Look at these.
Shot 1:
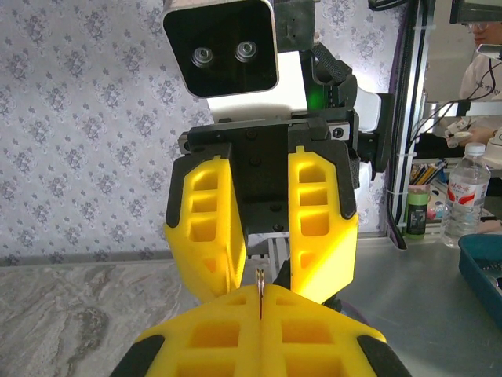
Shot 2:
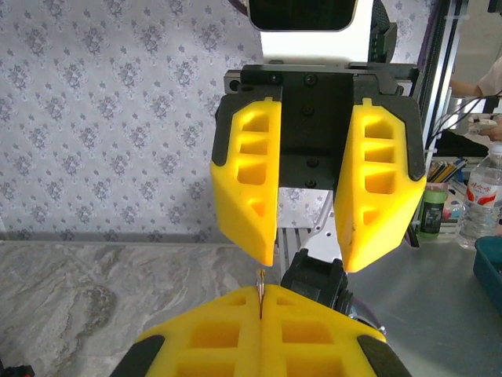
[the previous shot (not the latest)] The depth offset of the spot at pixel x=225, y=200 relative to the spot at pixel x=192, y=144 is -0.03 meters.
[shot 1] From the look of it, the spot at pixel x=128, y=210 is 0.73 meters from the camera.
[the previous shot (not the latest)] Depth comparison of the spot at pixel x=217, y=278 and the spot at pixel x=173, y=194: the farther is the spot at pixel x=173, y=194.
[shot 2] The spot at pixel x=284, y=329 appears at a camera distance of 0.07 meters.
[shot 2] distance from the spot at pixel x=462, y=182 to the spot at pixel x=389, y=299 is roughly 0.64 meters
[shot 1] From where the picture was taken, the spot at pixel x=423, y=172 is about 0.70 meters away.
